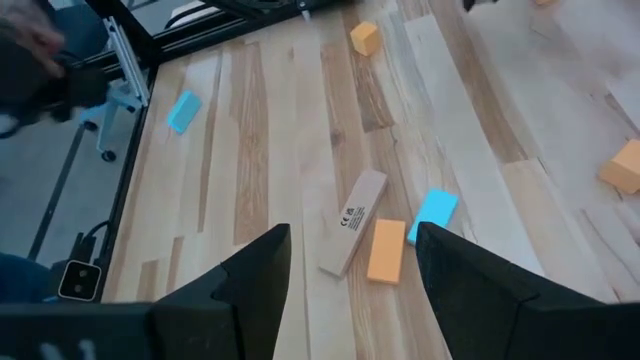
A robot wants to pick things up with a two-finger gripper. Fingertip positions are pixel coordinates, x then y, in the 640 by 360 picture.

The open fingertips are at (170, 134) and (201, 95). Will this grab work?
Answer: Yes

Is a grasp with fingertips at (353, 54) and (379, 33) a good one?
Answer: Yes

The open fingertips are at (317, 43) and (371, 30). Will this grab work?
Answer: No

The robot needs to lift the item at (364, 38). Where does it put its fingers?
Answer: [[338, 50], [396, 36]]

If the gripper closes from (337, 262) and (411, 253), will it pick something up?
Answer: No

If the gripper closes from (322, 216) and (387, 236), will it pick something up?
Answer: No

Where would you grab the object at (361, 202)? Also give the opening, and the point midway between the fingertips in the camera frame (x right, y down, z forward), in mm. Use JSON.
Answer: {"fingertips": [[329, 230], [365, 247]], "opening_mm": 45, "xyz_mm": [25, 60, 348]}

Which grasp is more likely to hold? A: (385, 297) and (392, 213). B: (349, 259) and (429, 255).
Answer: A

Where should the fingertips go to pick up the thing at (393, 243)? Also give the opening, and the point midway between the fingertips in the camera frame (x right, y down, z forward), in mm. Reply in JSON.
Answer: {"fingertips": [[363, 249], [415, 256]], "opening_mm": 53, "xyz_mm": [66, 71, 328]}

